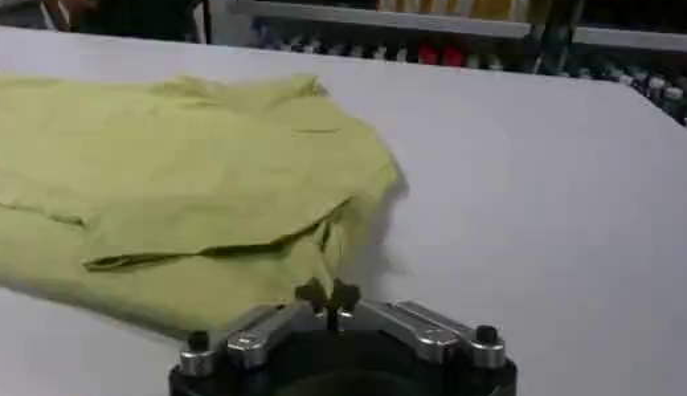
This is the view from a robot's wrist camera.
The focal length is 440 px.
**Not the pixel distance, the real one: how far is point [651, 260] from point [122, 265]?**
about 34.3 centimeters

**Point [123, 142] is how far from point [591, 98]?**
about 54.2 centimeters

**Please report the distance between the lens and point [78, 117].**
about 42.5 centimeters

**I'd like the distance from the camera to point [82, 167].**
about 34.9 centimeters

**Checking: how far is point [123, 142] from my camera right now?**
about 38.9 centimeters

